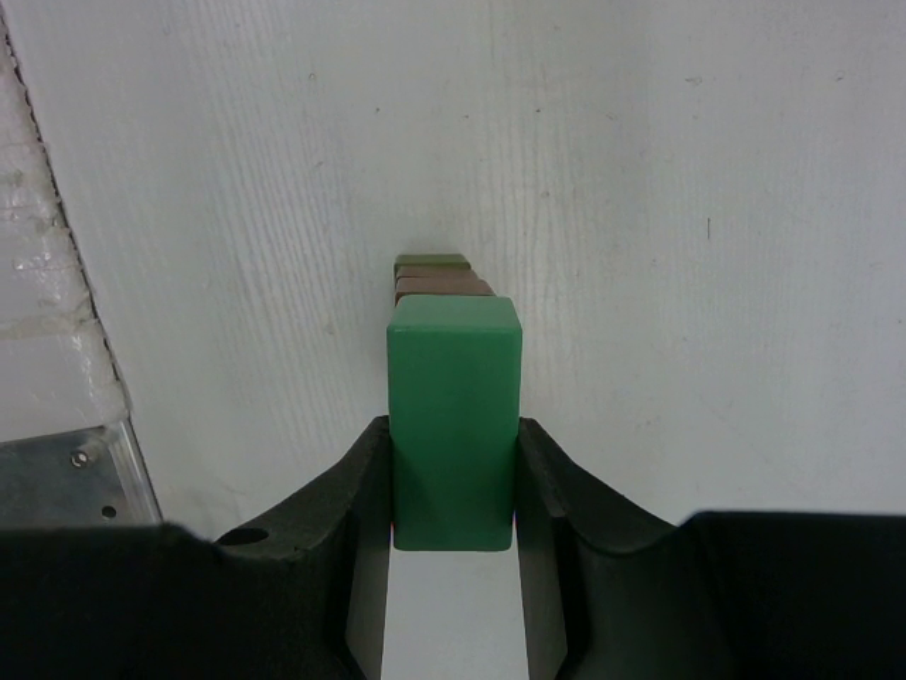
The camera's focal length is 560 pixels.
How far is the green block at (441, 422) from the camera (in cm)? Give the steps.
True span ≈ 2.8 cm
Endpoints: (390, 422), (517, 422)
Apparent span = 517 - 390 = 127 px
Distance = focal length × true span / apparent span = 560 × 2.8 / 127 = 12.3 cm
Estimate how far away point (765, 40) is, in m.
0.227
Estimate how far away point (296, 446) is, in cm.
25.8
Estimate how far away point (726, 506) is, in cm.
28.9
